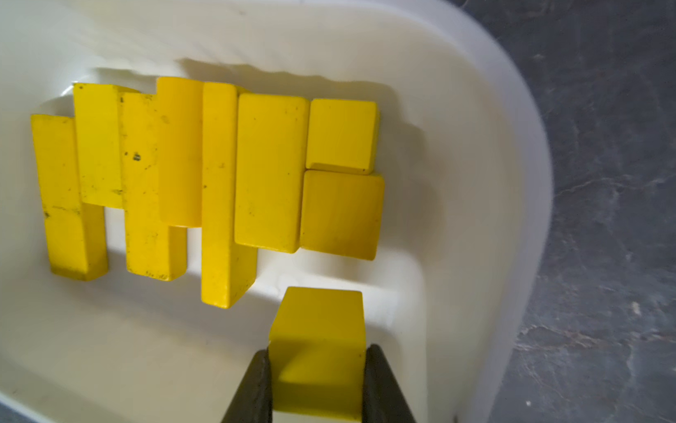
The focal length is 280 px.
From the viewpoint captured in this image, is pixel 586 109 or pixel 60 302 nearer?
pixel 586 109

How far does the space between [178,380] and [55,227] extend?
11.3 cm

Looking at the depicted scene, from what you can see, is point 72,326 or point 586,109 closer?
point 586,109

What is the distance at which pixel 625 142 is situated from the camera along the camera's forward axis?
0.118 metres

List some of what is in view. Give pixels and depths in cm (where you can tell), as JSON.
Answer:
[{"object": "white tray", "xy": [520, 147]}, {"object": "yellow cube", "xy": [318, 318], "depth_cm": 9.5}]

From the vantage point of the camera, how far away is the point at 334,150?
107mm

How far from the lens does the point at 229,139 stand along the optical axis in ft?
0.364

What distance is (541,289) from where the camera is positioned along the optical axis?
13.1 cm

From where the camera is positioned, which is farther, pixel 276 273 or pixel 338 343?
pixel 276 273

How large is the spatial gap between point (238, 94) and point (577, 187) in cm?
14.3

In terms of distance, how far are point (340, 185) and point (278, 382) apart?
67 mm

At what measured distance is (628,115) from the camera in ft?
0.383

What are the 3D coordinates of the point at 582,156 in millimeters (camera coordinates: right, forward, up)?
(97, 121, 20)

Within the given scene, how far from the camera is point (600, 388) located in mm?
135

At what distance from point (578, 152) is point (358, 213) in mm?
91

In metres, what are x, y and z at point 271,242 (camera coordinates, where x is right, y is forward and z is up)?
(-0.029, 0.115, -0.012)

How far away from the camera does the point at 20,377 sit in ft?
0.386

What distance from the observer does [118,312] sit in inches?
6.23
